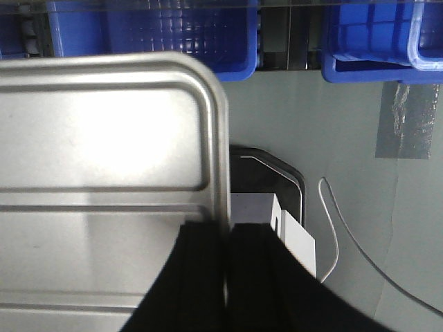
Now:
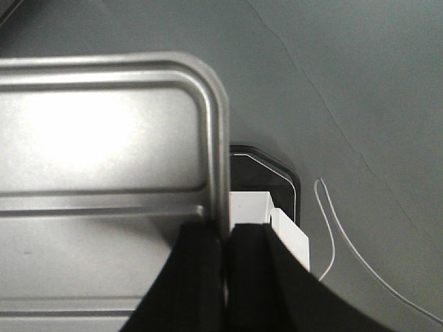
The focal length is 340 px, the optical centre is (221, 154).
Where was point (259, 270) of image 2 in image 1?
on the gripper
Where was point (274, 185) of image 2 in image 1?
[280, 187]
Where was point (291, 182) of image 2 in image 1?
[296, 183]
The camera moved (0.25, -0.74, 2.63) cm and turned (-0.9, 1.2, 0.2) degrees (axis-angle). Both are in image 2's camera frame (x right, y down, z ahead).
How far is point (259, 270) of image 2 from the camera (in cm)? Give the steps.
In image 1: it moves with the camera, so can't triangulate
Depth ≈ 8.8 cm
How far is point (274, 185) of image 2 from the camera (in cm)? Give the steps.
In image 1: (280, 187)
Lens distortion: small
With the camera's turn undone = (280, 187) rotated by (0.9, -1.2, -0.2) degrees = (273, 181)
Parallax in y = 181 - 185 = -4 px, too small to triangulate
Depth ≈ 96.7 cm
